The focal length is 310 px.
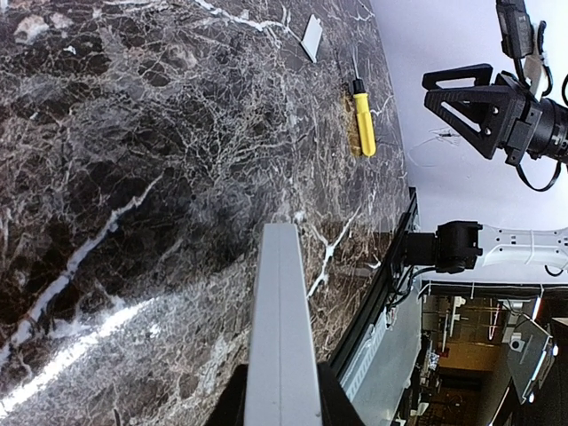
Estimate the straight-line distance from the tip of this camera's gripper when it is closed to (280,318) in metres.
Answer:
0.020

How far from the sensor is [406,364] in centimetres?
68.4

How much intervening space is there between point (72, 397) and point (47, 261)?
0.209ft

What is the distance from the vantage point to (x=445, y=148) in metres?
0.615

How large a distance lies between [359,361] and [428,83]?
14.06 inches

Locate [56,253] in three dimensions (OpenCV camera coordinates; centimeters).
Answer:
(-9.1, 1.6, 10.2)

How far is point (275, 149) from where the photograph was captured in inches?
8.96

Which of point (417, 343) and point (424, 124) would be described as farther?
point (417, 343)

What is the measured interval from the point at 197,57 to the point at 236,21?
54 mm

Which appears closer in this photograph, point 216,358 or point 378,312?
point 216,358

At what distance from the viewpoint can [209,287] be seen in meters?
0.172

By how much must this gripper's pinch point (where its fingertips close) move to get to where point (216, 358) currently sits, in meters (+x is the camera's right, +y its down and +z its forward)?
(-0.040, 0.036, 0.081)

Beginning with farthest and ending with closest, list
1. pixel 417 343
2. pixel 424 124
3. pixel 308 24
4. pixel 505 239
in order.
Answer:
1. pixel 417 343
2. pixel 424 124
3. pixel 505 239
4. pixel 308 24

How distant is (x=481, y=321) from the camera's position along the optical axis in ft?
10.666

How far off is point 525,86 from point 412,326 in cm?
64.8

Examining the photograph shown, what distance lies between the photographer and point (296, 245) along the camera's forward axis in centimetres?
14.4

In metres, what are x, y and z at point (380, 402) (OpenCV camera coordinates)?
(0.204, 0.370, 0.498)

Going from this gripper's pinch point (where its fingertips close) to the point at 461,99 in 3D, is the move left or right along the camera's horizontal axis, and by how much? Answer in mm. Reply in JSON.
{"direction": "right", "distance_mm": 155}

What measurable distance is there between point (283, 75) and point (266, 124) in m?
0.054

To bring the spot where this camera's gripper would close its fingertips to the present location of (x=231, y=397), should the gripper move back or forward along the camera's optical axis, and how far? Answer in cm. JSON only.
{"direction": "back", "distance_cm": 2.2}

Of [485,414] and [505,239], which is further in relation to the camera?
[485,414]

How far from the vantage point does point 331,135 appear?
1.007ft

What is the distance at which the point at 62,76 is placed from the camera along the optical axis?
0.329 feet

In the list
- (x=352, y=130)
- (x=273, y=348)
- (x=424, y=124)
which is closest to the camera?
(x=273, y=348)

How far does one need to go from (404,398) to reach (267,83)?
2.780 ft

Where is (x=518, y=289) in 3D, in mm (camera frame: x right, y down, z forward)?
(634, 198, 606)

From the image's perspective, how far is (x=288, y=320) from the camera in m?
0.096
